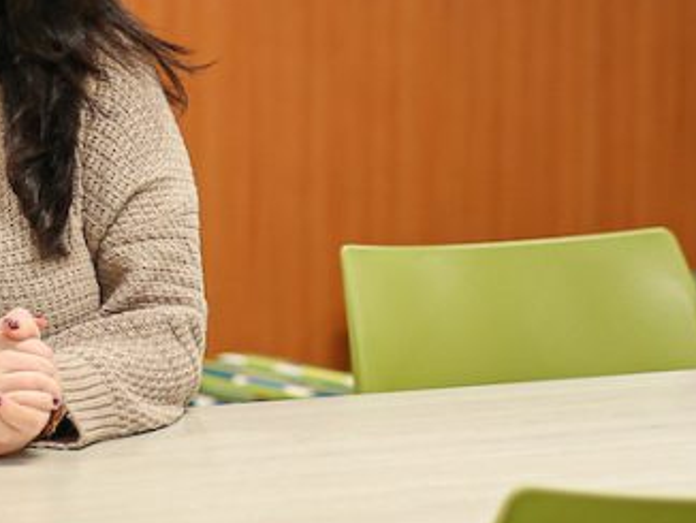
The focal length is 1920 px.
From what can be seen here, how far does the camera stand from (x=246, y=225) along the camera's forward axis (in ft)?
16.0

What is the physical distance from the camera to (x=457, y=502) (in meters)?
1.60

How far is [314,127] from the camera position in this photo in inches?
195

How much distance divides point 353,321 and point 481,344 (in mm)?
207

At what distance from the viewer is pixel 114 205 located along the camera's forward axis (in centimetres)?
207

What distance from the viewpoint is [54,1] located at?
221cm

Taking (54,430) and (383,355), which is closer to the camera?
(54,430)

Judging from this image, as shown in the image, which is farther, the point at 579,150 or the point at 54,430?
the point at 579,150

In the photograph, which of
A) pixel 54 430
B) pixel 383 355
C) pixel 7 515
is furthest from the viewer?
pixel 383 355

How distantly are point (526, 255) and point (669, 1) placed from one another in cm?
297

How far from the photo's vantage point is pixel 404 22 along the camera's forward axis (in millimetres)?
5078

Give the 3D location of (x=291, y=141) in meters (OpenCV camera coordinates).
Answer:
(-0.15, -0.31, 4.93)

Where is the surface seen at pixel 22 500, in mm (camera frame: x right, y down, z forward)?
(-265, 195, 1575)

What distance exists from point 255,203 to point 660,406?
110 inches

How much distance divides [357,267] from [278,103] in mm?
2368

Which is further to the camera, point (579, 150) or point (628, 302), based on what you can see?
point (579, 150)

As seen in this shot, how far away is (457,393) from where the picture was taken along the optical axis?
2.25 meters

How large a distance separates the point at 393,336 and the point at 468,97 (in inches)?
105

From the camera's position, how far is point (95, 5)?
2.23 meters

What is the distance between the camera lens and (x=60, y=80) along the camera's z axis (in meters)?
2.14

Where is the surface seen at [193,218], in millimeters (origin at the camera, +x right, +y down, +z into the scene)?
(-171, -47, 2125)

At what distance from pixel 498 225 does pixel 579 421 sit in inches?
127

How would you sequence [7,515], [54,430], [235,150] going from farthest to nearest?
[235,150]
[54,430]
[7,515]
